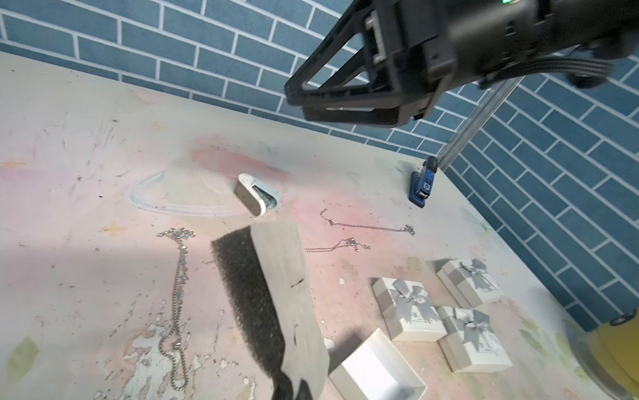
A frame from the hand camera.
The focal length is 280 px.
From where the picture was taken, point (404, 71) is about 0.176 m away.
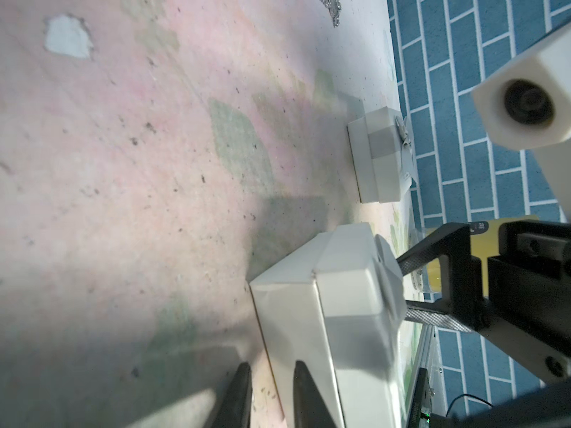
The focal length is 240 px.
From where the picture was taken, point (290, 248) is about 0.130 m away.
